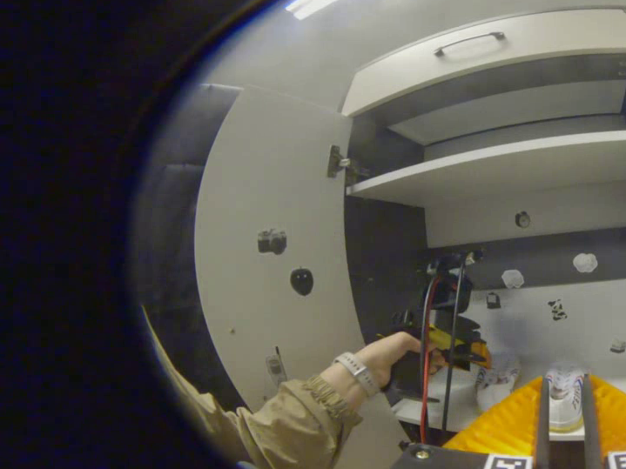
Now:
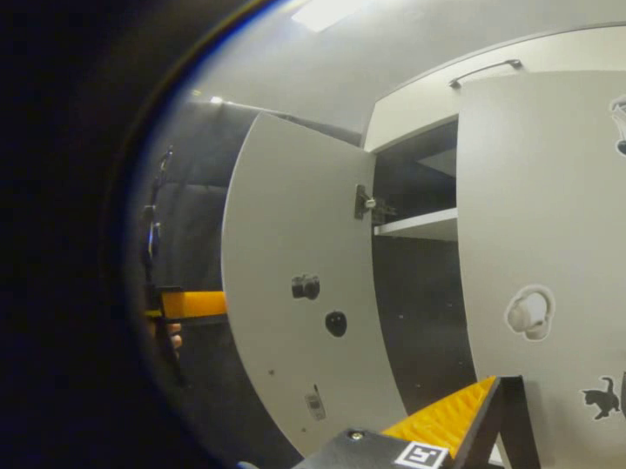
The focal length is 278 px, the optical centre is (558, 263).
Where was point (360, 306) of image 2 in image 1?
[328, 264]
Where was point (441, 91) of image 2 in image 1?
[425, 59]
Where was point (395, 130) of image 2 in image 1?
[374, 94]
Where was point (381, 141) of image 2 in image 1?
[359, 105]
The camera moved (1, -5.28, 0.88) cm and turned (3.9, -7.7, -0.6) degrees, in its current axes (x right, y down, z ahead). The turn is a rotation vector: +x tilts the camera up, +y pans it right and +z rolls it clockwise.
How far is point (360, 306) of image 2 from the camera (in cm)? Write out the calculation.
Match in image 1: (328, 264)
Lens distortion: too large to triangulate
Depth ≈ 34.7 cm
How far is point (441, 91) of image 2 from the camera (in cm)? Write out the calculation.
Match in image 1: (425, 59)
Lens distortion: too large to triangulate
Depth ≈ 34.6 cm
